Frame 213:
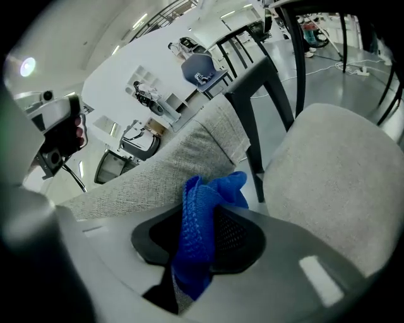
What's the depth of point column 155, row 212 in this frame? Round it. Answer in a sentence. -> As far as I can tell, point column 155, row 212 is 7 centimeters from the camera.
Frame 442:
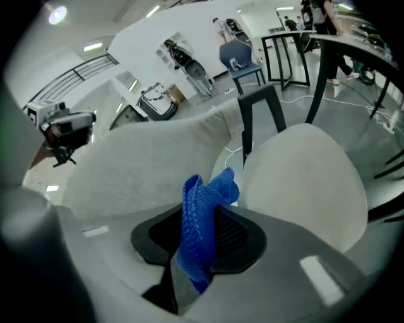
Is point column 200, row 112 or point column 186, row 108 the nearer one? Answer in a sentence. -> Comparing how far point column 200, row 112 and point column 186, row 108 are from the camera, the nearer is point column 200, row 112.
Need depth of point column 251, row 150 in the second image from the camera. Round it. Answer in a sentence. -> The distance from the camera to point column 251, row 150 in the second image is 37 centimeters.
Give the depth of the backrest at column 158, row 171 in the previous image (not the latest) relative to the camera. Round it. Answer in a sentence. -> The backrest at column 158, row 171 in the previous image (not the latest) lies at roughly 9 centimeters from the camera.
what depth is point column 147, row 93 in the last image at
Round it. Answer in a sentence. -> The camera sees point column 147, row 93 in the last image at a depth of 215 centimeters.
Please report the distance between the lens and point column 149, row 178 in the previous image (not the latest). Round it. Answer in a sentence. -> From the lens, point column 149, row 178 in the previous image (not the latest) is about 9 centimeters away.
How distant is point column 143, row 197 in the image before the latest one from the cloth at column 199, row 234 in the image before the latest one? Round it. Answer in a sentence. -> From the cloth at column 199, row 234 in the image before the latest one to point column 143, row 197 in the image before the latest one it is 6 centimeters.
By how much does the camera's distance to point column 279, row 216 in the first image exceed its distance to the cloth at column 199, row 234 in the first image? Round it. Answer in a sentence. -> From the viewpoint, point column 279, row 216 in the first image is farther than the cloth at column 199, row 234 in the first image by approximately 8 centimeters.
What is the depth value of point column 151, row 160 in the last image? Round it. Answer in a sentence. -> Relative to the camera, point column 151, row 160 in the last image sits at a depth of 16 centimeters.
